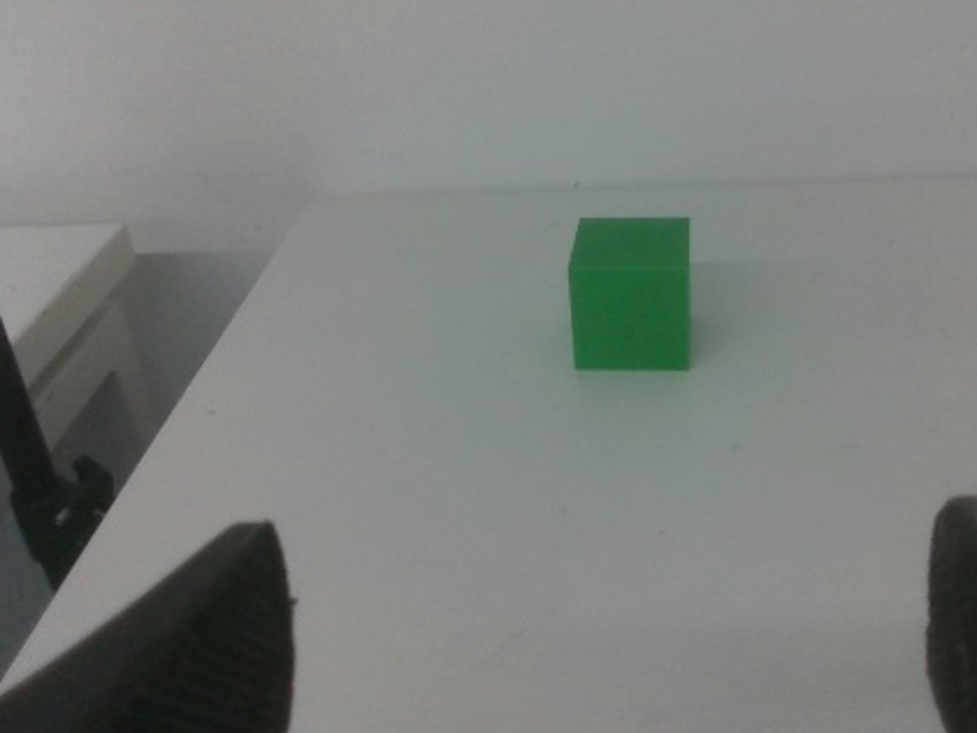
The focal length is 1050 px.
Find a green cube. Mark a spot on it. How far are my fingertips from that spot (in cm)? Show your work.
Where the fingertips would meet: at (619, 592), depth ≈ 11.9 cm
Green cube: at (627, 260), depth ≈ 45.5 cm
Forward = object depth - fingertip depth = 45.5 - 11.9 = 33.6 cm
Right of the fingertips ≈ 1.5 cm
Down from the fingertips ≈ -5.6 cm
Distance = √(forward² + right² + down²) = √(33.6² + 1.5² + (-5.6)²) = 34.1 cm
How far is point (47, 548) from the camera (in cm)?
50.7
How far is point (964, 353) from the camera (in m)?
0.464
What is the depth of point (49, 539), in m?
0.506
